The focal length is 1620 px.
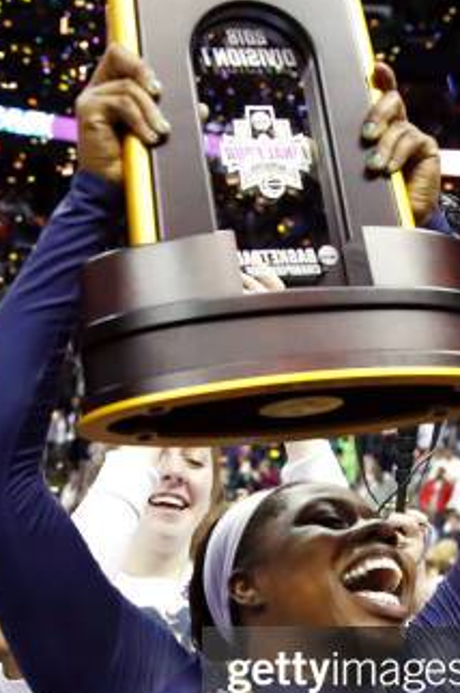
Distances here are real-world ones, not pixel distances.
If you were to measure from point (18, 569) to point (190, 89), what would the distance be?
50cm

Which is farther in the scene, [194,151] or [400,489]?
[400,489]

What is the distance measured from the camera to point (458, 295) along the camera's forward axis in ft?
4.10

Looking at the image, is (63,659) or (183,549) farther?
(183,549)

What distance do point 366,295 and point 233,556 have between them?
0.73m

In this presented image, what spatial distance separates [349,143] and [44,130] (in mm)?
21740

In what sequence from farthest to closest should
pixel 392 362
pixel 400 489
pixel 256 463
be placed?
pixel 256 463 → pixel 400 489 → pixel 392 362

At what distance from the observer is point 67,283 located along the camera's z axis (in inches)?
59.1

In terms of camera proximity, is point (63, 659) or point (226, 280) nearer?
point (226, 280)

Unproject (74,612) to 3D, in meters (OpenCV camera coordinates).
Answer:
(-0.15, 0.26, 1.57)

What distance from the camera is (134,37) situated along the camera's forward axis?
1.38 metres

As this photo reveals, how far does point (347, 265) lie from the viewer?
1.27 meters

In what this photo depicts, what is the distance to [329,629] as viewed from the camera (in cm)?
171

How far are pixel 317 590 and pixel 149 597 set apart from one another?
1.15 metres

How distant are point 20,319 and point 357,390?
38cm

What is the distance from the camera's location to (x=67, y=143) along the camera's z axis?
23336 millimetres

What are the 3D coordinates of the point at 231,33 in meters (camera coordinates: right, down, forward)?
(0.00, -0.26, 1.38)

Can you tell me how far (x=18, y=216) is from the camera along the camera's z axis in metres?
21.8

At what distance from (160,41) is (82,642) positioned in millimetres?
590

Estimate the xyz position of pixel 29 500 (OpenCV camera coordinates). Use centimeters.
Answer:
(-19, 15, 155)

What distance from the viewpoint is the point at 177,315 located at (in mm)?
1198

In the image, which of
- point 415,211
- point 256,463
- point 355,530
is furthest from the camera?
point 256,463

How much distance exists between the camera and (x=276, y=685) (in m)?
1.70
